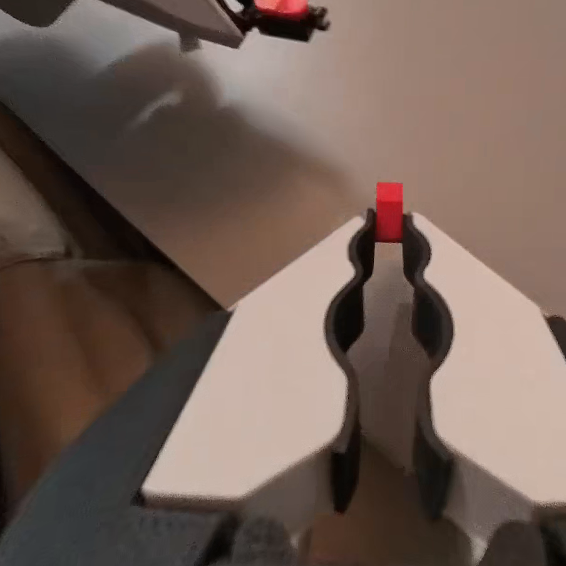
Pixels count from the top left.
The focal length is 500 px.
<question>Farther one, the red brick at x=389, y=210 or the point at x=461, y=488?</question>
<answer>It would be the red brick at x=389, y=210.</answer>
<question>Given the point at x=378, y=338 and the point at x=73, y=333, return the one farther from the camera.</question>
<answer>The point at x=73, y=333, it's more distant.</answer>
<question>the depth at the point at x=92, y=76, in centimetres?</question>
<answer>The camera is 22.2 cm from the point at x=92, y=76.</answer>
<question>Please report the distance between the lens and the point at x=162, y=445. Use centimetres.</question>
<answer>It's roughly 7.7 cm from the lens.</answer>
<question>Next, the distance between the point at x=77, y=118 and the red brick at x=389, y=210. Use centimetres.</question>
<answer>They're about 14.0 cm apart.</answer>
<question>Could you tell me how far apart the point at x=461, y=488 and the point at x=378, y=338 really are, in centimetres?</question>
<answer>9.9 cm</answer>
<question>How far from the camera would you say the point at x=77, y=118 is, in centimetres?</question>
<answer>Roughly 21.8 cm.</answer>
<question>How far away does the point at x=99, y=144 sit from the point where this was shot, in centimetres?</question>
<answer>Somewhere near 21.2 cm.</answer>
